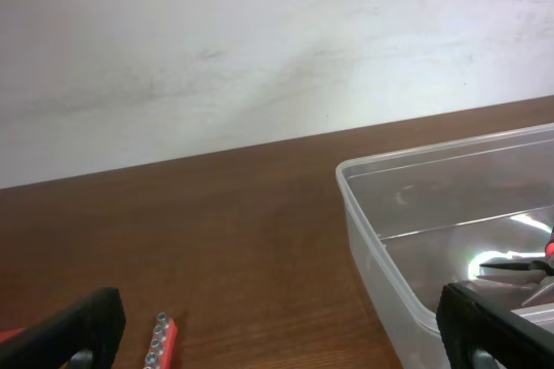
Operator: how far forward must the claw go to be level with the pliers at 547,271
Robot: About 6.0 in.
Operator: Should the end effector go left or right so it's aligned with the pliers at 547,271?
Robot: Right.
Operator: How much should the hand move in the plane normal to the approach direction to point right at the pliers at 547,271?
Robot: Right: 8.9 in, down: 4.7 in.
